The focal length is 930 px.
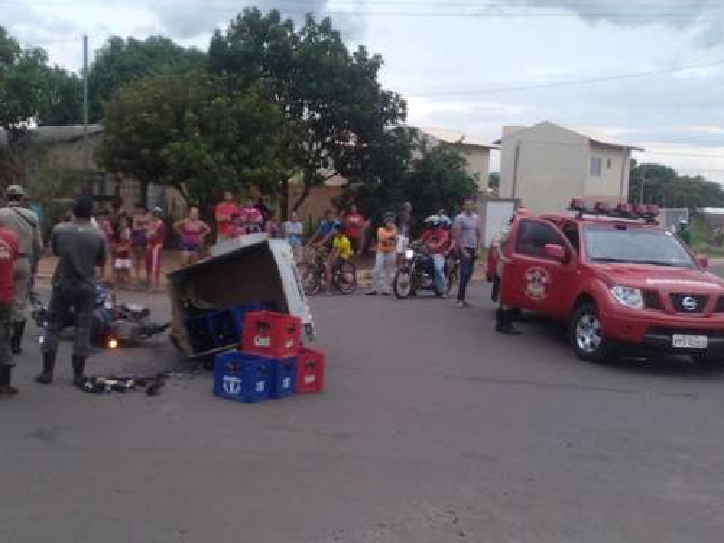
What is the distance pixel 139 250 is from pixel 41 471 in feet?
39.2

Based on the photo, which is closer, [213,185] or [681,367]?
[681,367]

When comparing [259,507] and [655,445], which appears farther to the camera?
[655,445]

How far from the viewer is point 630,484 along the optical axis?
6.43 metres

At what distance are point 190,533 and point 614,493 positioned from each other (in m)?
2.83

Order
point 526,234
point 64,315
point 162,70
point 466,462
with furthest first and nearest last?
point 162,70 → point 526,234 → point 64,315 → point 466,462

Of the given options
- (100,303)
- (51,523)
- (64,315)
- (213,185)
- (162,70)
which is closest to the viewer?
(51,523)

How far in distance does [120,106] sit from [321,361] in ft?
56.9

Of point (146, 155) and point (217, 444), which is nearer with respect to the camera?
point (217, 444)

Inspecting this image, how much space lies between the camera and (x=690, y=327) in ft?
34.3

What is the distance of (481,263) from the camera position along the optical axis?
27.2 m

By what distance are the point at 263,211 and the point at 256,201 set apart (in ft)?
6.10

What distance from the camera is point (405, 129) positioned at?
28206 mm

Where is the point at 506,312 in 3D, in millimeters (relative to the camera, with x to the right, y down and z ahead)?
(2047, 583, 13315)

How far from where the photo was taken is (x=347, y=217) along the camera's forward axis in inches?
822

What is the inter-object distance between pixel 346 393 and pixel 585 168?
144ft

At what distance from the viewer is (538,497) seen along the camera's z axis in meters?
6.03

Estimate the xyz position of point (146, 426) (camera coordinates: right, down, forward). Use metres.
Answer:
(-1.70, 1.23, 7.31)

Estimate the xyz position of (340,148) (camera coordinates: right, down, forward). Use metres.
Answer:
(-0.65, -3.67, 27.64)

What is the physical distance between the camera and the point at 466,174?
29444 mm

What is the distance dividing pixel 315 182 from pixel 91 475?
884 inches

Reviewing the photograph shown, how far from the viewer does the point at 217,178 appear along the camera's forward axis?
76.6ft

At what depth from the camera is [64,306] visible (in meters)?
8.55
